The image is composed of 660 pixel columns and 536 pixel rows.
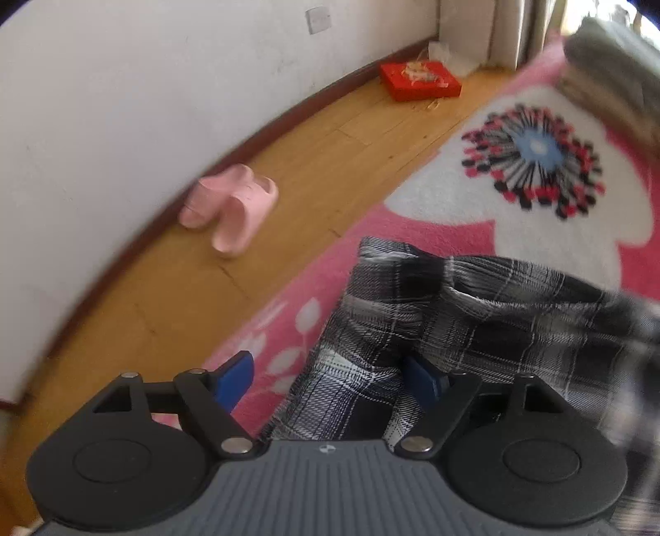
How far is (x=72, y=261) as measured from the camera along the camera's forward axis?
61.6cm

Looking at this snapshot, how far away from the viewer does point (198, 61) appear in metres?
0.515

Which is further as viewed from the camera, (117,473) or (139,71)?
(139,71)

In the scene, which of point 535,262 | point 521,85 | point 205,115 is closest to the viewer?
point 535,262

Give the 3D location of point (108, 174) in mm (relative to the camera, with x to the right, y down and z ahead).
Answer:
(-526, -253, 556)

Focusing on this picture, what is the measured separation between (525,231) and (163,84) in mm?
722

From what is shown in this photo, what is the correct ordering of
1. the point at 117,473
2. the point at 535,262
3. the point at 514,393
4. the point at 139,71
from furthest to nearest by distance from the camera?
the point at 139,71
the point at 535,262
the point at 514,393
the point at 117,473

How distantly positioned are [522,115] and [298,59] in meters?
0.723

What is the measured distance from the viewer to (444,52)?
2.916 ft

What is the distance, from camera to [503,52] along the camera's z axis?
0.787 m

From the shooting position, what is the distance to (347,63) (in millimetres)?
799

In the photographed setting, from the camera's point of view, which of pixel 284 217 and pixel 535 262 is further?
pixel 284 217

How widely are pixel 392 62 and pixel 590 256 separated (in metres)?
1.073

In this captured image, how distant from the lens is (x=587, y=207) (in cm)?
15.9

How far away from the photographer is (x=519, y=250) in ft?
0.524

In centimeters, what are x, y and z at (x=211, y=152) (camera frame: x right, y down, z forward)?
(-32.4, -35.3, 74.4)

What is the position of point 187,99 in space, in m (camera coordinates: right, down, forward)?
(-0.336, -0.430, 0.574)

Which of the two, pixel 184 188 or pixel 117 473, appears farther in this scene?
pixel 184 188

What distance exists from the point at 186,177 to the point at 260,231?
0.274 meters

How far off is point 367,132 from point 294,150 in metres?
0.223

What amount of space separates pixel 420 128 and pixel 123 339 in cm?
104.2

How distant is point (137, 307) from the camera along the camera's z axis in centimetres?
71.6

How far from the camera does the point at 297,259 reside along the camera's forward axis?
0.706 meters
